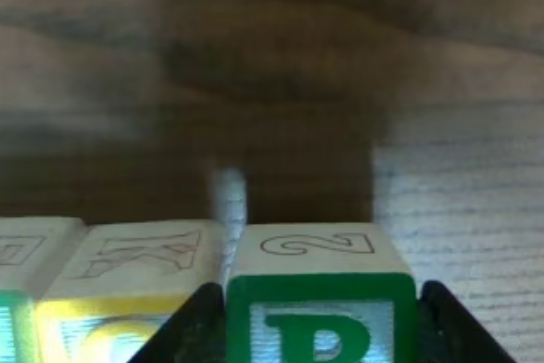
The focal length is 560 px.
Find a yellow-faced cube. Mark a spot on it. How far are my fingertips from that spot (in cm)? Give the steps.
Where the fingertips would meet: at (306, 315), depth ≈ 9.5 cm
Yellow-faced cube: at (139, 266), depth ≈ 10.4 cm
Ahead = object depth - fingertip depth = 10.4 - 9.5 = 0.9 cm
Right of the fingertips ≈ -3.1 cm
Down from the fingertips ≈ -0.6 cm
Straight-line distance = √(ahead² + right² + down²) = √(0.9² + (-3.1)² + (-0.6)²) = 3.3 cm
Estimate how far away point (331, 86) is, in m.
0.12
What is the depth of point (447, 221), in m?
0.13
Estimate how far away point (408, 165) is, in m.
0.12
